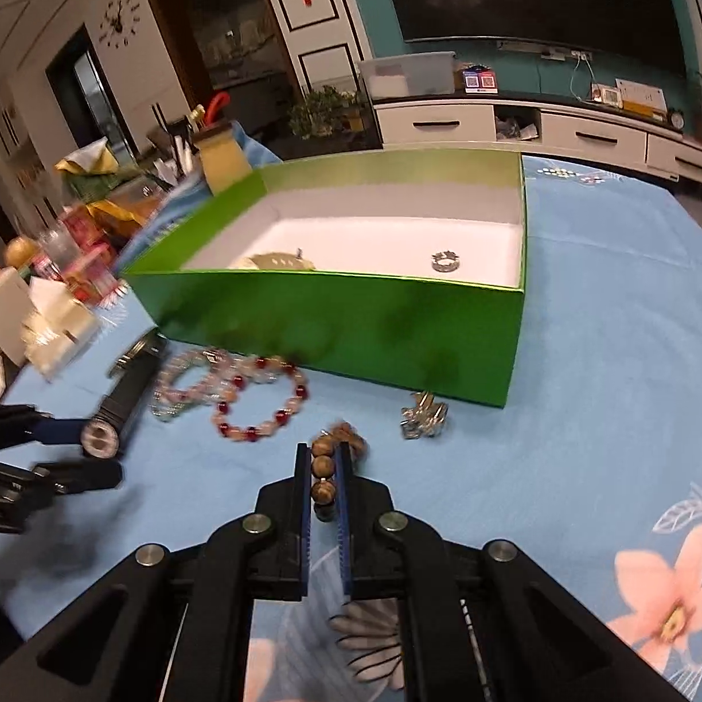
I'm trying to tell which is farther from the camera, the TV cabinet or the black wristwatch.
a. the black wristwatch
b. the TV cabinet
Answer:
b
Determine the physical width of the small silver charm.
a. 23 mm
b. 13 mm
Answer:
a
i need the depth for the open green box
a. 300 mm
b. 546 mm
c. 165 mm
d. 995 mm
Answer:
c
